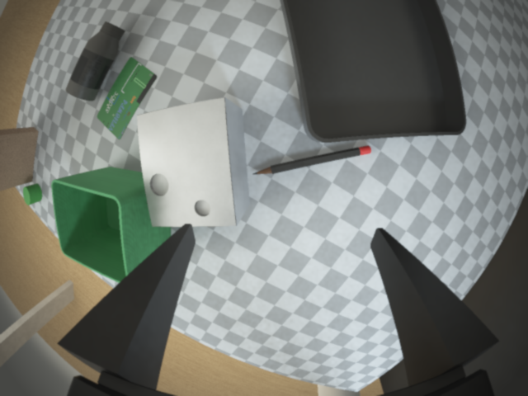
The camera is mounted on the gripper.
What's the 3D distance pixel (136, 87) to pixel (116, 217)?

16 cm

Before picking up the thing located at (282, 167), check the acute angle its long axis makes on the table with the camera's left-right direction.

14°

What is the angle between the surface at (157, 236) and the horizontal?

90°

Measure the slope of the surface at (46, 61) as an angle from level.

0°

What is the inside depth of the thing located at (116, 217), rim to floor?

8 cm

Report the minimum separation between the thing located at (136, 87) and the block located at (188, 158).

5 cm

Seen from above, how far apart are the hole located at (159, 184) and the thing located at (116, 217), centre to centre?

9 cm

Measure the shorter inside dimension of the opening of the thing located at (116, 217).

8 cm

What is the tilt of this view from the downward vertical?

15°

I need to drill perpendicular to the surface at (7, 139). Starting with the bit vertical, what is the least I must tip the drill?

90°

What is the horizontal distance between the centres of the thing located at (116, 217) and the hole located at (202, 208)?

11 cm

